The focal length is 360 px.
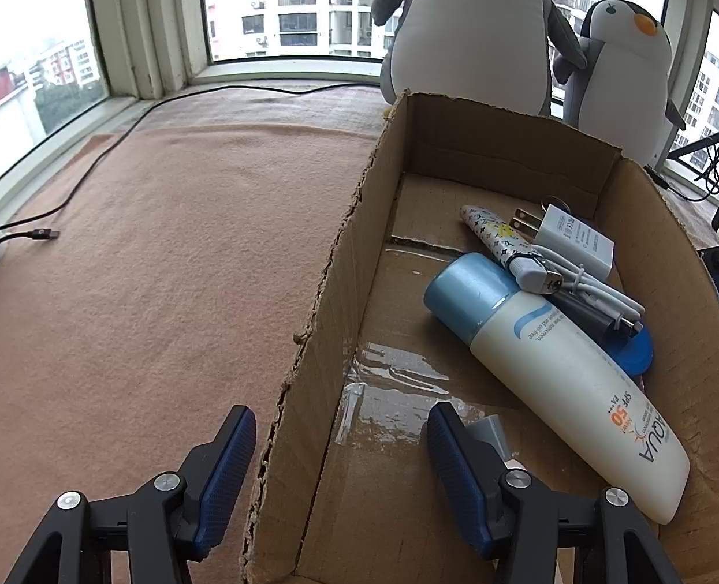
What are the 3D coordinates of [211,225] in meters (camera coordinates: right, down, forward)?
(-0.095, -0.044, 0.213)

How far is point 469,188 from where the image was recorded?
23.3 cm

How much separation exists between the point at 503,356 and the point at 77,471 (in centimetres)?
19.3

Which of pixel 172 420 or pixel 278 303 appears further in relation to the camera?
pixel 278 303

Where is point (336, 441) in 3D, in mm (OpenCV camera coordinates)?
(-8, 55, 123)

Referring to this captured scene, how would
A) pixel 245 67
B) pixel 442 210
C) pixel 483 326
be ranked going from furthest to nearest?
1. pixel 245 67
2. pixel 442 210
3. pixel 483 326

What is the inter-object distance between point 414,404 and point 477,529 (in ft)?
0.236

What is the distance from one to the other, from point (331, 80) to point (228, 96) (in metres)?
0.136

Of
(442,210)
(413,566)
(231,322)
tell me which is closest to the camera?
(413,566)

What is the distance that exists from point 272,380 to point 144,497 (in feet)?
0.285

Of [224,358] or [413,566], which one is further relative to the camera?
[224,358]

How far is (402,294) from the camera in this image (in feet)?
0.557

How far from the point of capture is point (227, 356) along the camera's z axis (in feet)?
0.504

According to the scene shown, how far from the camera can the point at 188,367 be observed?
14.9 cm

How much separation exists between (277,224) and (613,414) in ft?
0.655

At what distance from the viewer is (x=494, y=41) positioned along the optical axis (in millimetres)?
240

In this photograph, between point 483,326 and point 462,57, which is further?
point 462,57

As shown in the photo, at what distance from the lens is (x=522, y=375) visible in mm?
119

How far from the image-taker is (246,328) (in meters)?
0.163

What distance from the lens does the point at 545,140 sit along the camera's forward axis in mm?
197

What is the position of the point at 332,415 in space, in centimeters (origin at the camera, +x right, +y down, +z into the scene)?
(-1.0, 4.5, 12.5)

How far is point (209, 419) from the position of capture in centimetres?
13.3

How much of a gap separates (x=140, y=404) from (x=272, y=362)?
6.7cm
